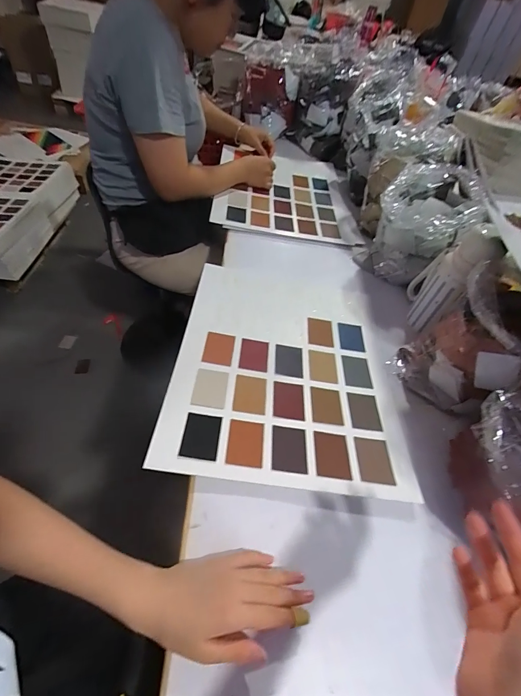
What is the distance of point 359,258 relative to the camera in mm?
831

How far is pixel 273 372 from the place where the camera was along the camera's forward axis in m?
0.556

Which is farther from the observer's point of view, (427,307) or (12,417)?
(12,417)

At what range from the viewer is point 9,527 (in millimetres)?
311

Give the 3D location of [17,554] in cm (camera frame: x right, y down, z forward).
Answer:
(-22.0, 18.7, 31.1)

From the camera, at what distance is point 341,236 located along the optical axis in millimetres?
871

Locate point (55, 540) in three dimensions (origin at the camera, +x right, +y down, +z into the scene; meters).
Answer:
(-0.195, 0.183, 0.325)

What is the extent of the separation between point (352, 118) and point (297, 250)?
24.92 inches

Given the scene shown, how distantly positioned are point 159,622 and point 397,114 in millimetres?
1311

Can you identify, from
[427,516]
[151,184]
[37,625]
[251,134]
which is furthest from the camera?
[251,134]

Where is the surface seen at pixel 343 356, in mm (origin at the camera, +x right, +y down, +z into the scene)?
(151, 15, 620)

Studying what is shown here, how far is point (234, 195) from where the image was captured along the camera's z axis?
0.918m

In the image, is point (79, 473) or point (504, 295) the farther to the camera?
point (79, 473)

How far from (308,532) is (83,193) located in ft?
8.041

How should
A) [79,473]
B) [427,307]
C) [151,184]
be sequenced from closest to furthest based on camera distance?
[427,307] < [151,184] < [79,473]

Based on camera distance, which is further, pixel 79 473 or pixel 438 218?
pixel 79 473

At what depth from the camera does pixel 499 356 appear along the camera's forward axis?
0.469m

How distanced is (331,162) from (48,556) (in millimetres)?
1259

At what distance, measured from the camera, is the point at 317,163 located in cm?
112.8

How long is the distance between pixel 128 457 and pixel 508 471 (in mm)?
1234

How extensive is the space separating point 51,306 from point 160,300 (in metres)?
0.494

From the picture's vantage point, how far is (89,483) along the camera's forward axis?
123.2 cm

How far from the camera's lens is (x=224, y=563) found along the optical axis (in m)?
0.356
